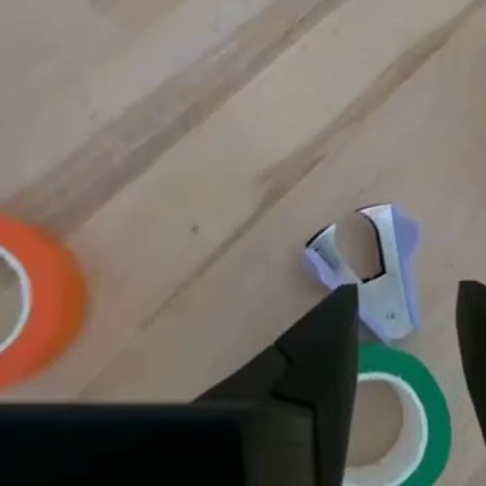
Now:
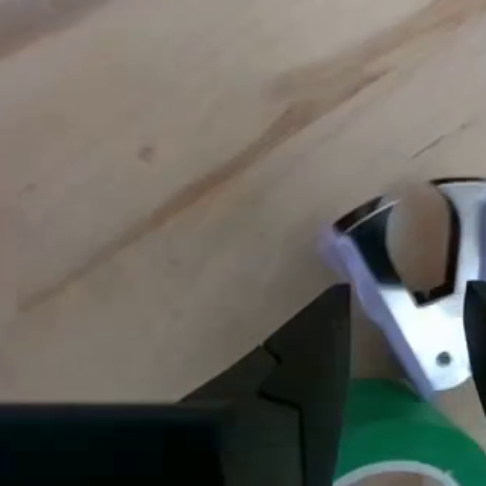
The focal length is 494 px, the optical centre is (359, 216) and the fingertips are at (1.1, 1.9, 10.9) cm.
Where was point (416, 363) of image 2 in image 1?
[373, 320]
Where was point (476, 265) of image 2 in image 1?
[396, 254]
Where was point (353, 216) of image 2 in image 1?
[313, 238]
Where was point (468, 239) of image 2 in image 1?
[386, 239]
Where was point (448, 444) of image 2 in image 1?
[399, 361]
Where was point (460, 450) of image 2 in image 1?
[408, 363]
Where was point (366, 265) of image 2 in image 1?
[326, 264]
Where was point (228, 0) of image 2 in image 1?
[228, 136]
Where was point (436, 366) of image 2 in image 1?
[387, 320]
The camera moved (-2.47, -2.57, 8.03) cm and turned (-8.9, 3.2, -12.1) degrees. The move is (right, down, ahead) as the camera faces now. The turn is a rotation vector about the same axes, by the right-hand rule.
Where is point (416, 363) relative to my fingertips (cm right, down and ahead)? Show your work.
In image 1: (373, 320)
Lens distortion: small
Without the rotation = (373, 320) rotated by (8.9, -3.2, 12.1) degrees = (332, 240)
Disparity in y = 240 - 363 = -123 px
Pixels from centre = 240 - 216 = 24 px
Depth = (focal length · move down - pixels from centre · move ahead) / disparity = (494 · (-2.57) - 24 · 8.03) / (-123) = (-1269.58 - 192.72) / (-123) = -1462.3 / (-123) = 11.9 cm
Right of the camera = (x - centre x) · depth / focal length = (416 - 359) · 11.9 / 494 = 1.4 cm
Down from the camera = (y - centre y) · depth / focal length = (363 - 216) · 11.9 / 494 = 3.5 cm
From the fingertips = (right, down, depth) - fingertips = (1.4, 3.5, 11.9) - (1.1, 1.9, 10.9) = (0.3, 1.6, 1.0) cm
Would the fingertips close on that exact spot? no
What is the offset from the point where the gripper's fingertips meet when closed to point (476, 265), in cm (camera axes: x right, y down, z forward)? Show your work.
In image 1: (396, 254)
Lens distortion: small
Without the rotation = (396, 254) rotated by (8.9, -3.2, 12.1) degrees = (368, 182)
Disparity in x = 368 - 476 = -108 px
Pixels from centre = 368 - 359 = 9 px
Depth = (focal length · move right - pixels from centre · move ahead) / disparity = (494 · (-2.47) - 9 · 8.03) / (-108) = (-1220.18 - 72.27) / (-108) = -1292.45 / (-108) = 12.0 cm
Right of the camera = (x - centre x) · depth / focal length = (476 - 359) · 12.0 / 494 = 2.8 cm
Down from the camera = (y - centre y) · depth / focal length = (265 - 216) · 12.0 / 494 = 1.2 cm
From the fingertips = (right, down, depth) - fingertips = (2.8, 1.2, 12.0) - (1.1, 1.9, 10.9) = (1.7, -0.7, 1.1) cm
Would the fingertips close on that exact spot? maybe
